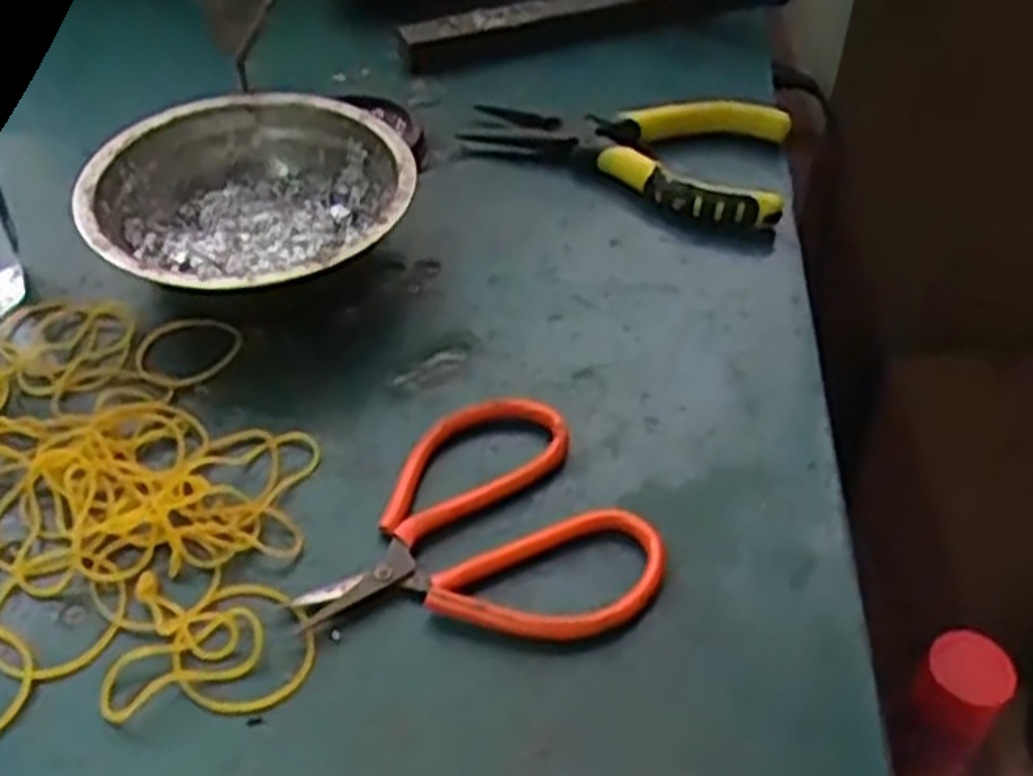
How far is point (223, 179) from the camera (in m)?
0.391
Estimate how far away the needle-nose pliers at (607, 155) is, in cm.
45.6
